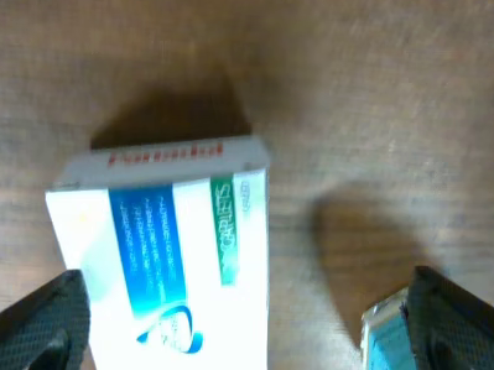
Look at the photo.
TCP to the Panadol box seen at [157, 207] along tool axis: 0.7 cm
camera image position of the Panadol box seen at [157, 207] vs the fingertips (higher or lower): Higher
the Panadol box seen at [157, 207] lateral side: Left
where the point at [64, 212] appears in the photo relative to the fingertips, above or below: Above
